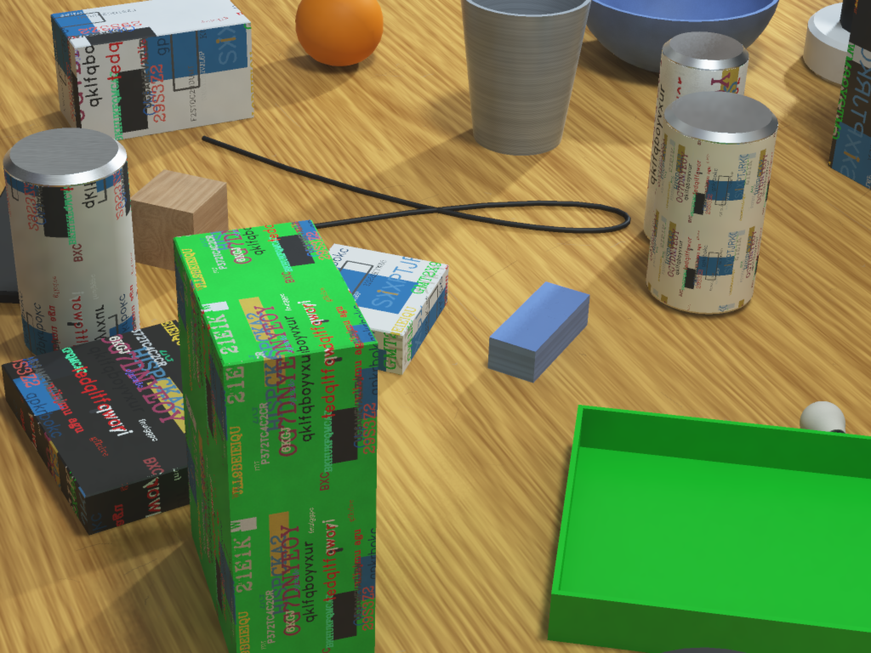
[INFO] pixel (196, 423) depth from viewpoint (m): 0.759
[INFO] the can seen at (710, 201) camera distance (m): 0.978
[INFO] lens-to-box seen at (153, 66) distance (m): 1.188
[INFO] camera-to-pixel (268, 599) distance (m): 0.729
